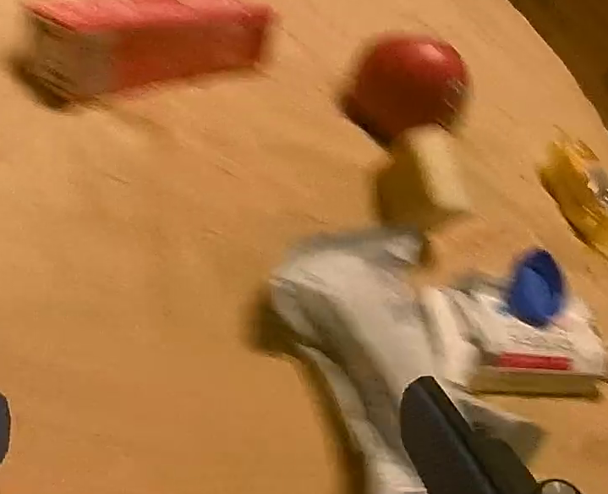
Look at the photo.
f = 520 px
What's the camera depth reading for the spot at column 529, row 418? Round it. About 24 cm.
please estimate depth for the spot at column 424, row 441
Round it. About 10 cm.
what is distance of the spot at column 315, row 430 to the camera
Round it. About 18 cm.
